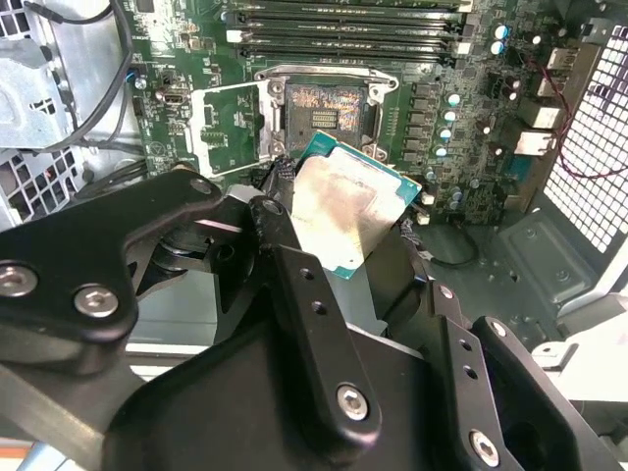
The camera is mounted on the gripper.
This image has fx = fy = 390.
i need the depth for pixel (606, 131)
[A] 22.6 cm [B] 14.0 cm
A

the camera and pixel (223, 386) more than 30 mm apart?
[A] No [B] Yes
B

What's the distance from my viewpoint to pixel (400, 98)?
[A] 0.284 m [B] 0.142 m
A

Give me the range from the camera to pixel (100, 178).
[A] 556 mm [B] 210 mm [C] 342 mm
C

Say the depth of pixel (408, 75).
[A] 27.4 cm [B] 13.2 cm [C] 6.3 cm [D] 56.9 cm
A

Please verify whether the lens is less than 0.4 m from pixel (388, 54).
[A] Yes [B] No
A

